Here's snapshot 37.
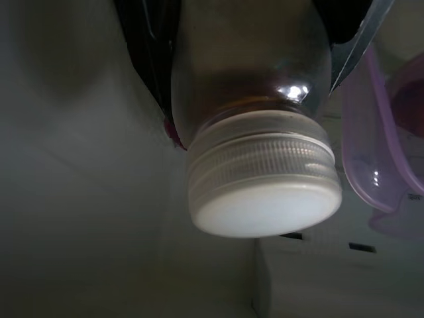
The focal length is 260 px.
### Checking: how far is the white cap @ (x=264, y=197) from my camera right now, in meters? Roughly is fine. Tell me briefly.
Around 0.06 m.

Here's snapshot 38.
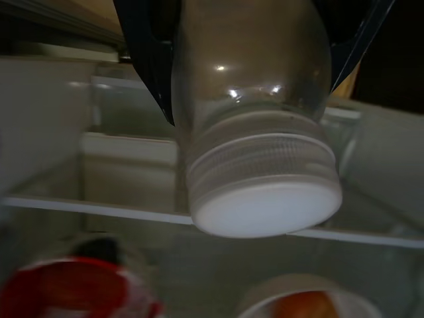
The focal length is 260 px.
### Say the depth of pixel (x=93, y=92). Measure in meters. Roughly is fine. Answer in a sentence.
It's 0.40 m away.

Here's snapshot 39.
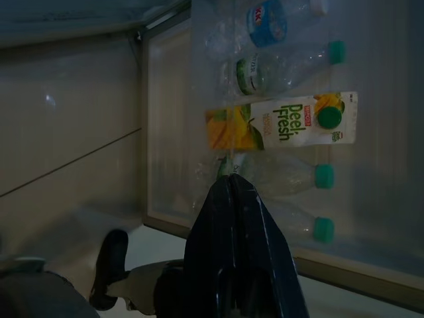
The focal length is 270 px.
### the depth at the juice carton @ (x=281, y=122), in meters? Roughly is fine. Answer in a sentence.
The depth is 0.36 m.

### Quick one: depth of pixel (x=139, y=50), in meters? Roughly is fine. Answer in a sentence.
It's about 0.72 m away.

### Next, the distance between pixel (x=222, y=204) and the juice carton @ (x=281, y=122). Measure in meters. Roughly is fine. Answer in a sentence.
It comes to 0.30 m.

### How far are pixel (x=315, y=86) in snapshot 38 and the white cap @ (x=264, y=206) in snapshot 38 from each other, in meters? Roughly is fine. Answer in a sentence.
My estimate is 0.03 m.

